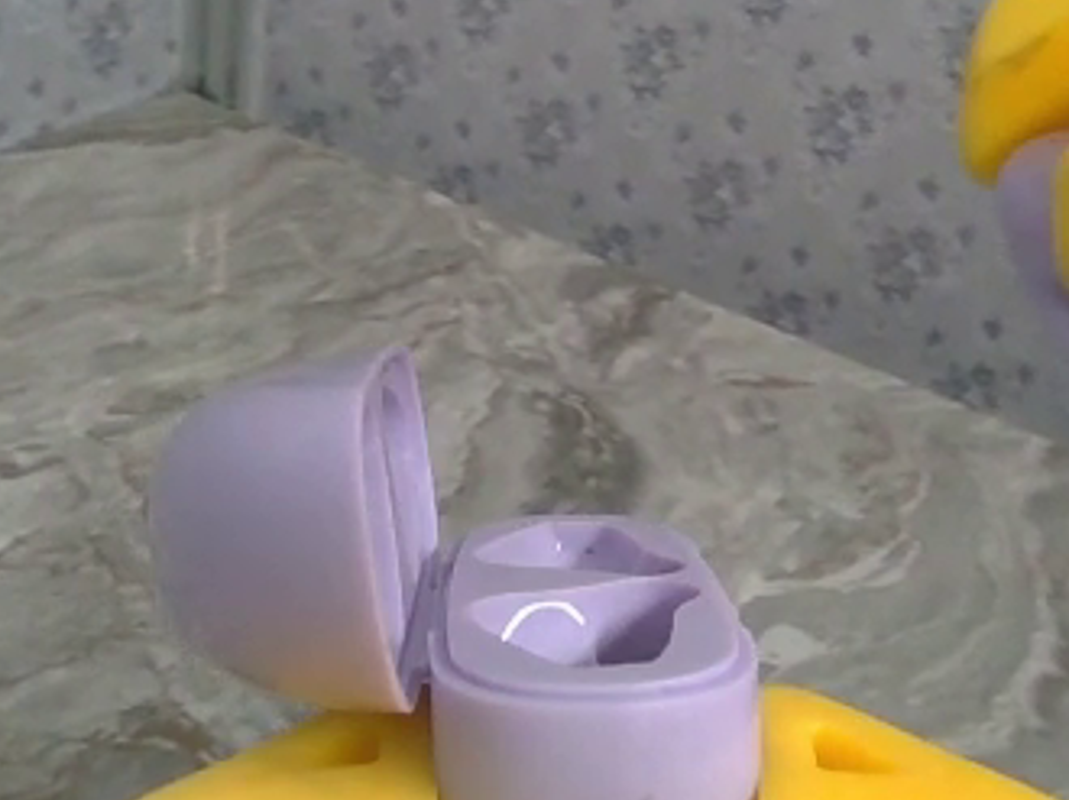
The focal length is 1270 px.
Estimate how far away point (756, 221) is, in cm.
76.7
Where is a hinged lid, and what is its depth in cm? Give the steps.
Position in the image: (293, 480)
Opposite edges: (275, 373), (317, 704)
Size in the image = sqrt((317 - 275)^2 + (704 - 373)^2) = 334 px
Physical size: about 2.0 cm
Distance from the camera = focal length * physical size / size in the image = 1270 * 2.0 / 334 = 7.6 cm
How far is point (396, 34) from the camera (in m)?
0.840
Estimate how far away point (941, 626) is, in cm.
51.0
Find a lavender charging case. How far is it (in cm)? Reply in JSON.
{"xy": [574, 649], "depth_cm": 7.8}
